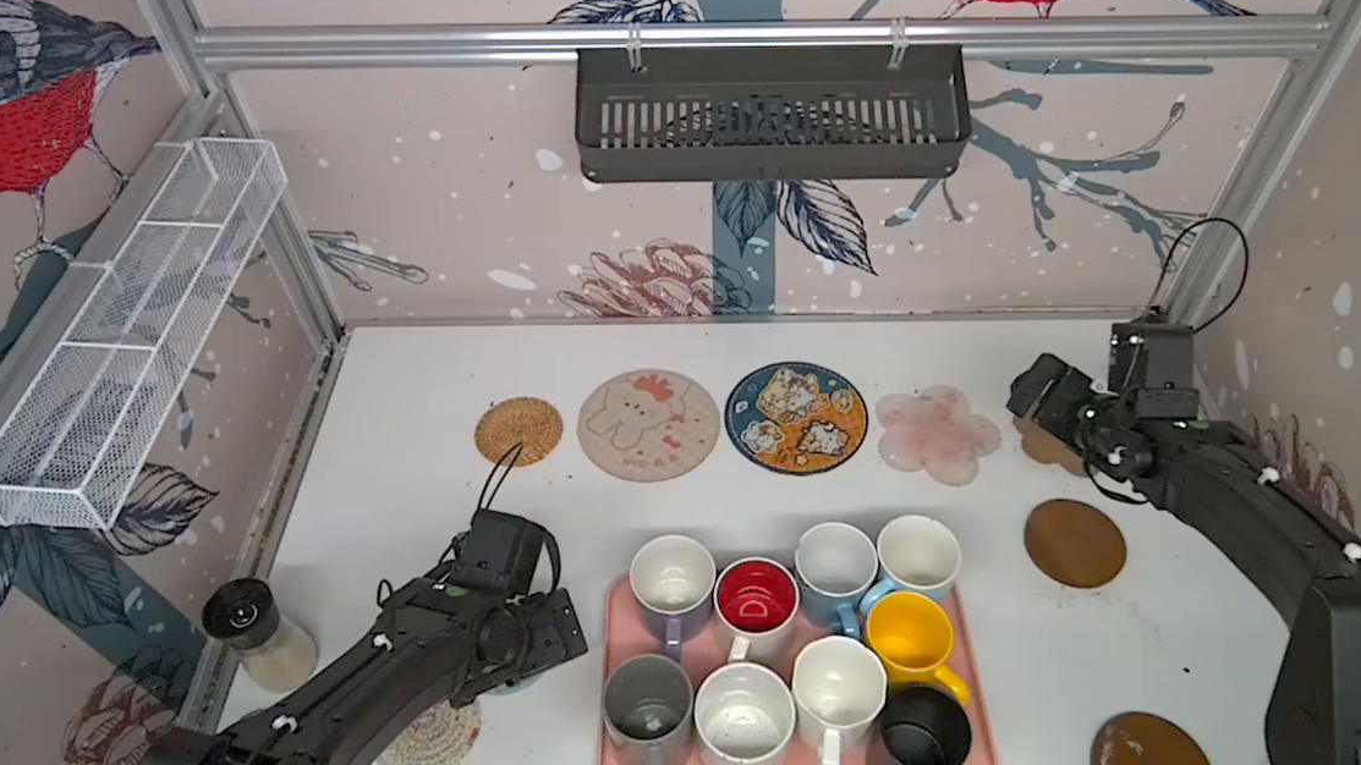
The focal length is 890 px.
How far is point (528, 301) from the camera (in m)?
1.258
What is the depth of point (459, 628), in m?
0.618
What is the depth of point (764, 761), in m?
0.764
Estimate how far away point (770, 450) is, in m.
1.091
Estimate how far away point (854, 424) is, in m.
1.119
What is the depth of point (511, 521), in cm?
72.7
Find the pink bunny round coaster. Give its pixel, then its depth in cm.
(648, 425), 111.7 cm
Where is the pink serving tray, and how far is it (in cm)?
(895, 725), 86.0 cm
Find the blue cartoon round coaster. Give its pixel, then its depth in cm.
(802, 416), 112.6 cm
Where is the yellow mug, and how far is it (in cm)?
(909, 633), 90.2 cm
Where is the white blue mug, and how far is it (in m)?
(918, 554), 0.920 m
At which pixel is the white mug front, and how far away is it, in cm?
(745, 714), 87.1 cm
